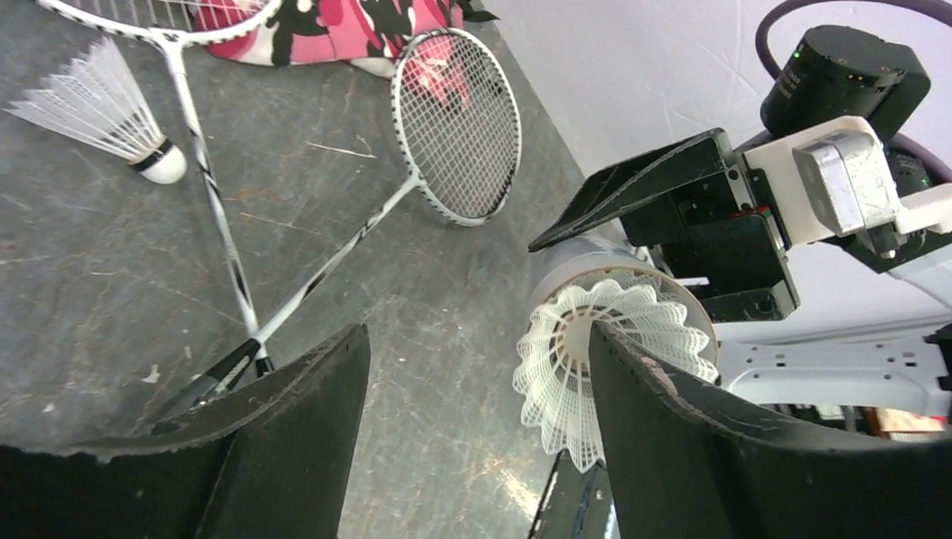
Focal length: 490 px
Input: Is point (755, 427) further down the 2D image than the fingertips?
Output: Yes.
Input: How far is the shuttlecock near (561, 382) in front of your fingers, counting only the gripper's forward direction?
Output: Around 5 millimetres forward.
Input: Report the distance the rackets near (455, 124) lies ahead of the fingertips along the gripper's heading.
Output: 375 millimetres from the fingertips.
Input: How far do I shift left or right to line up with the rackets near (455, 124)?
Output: 26 millimetres to the left.
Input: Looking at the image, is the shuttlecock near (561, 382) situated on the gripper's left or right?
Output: Should be right.
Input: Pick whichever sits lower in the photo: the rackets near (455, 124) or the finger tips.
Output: In the photo, the finger tips appear lower than the rackets near (455, 124).
